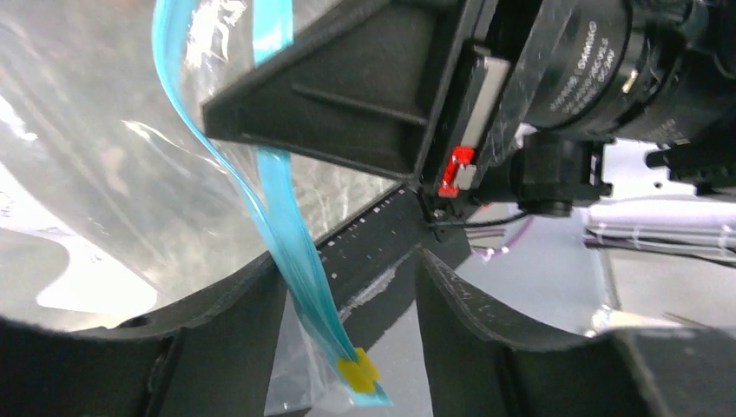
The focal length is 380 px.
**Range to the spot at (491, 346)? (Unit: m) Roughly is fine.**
About 0.06 meters

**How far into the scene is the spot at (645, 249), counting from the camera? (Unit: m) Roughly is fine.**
About 0.61 meters

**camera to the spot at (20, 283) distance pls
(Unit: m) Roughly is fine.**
About 0.21 meters

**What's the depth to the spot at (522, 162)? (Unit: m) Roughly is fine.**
About 0.37 meters

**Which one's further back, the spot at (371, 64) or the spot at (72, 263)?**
The spot at (72, 263)

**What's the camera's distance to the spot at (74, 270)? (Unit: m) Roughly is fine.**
About 0.23 meters

